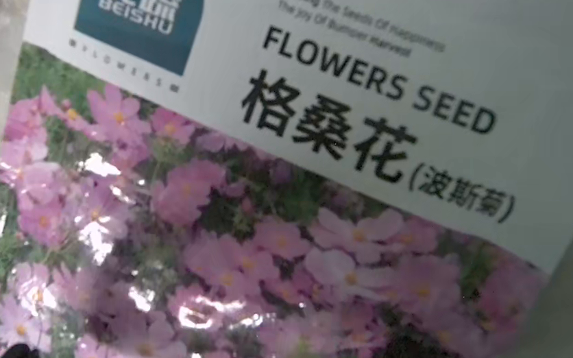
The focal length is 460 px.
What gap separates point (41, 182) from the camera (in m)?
0.109

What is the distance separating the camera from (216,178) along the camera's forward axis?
10.2 cm

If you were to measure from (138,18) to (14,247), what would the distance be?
68mm

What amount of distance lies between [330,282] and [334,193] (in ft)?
0.060

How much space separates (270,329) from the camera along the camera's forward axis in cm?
10.9

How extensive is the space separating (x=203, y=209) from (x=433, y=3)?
0.060m

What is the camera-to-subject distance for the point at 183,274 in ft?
0.357

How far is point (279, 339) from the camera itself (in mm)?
109

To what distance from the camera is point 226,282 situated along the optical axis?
0.108 m

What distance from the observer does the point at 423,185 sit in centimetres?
9.7

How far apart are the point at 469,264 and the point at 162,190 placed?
6.3 cm

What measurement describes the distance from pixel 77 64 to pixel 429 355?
9.0cm

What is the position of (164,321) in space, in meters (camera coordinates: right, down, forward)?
(-0.030, 0.031, 0.112)

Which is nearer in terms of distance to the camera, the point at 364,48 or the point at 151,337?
the point at 364,48

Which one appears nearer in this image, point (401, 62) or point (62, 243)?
point (401, 62)

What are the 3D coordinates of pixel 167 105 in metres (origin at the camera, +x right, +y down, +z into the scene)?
(-0.026, -0.015, 0.098)

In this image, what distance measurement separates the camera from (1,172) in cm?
11.1

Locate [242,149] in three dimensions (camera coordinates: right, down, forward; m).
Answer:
(-0.010, -0.006, 0.099)

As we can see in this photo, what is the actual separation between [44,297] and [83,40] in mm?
65

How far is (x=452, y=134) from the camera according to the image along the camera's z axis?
3.68 inches
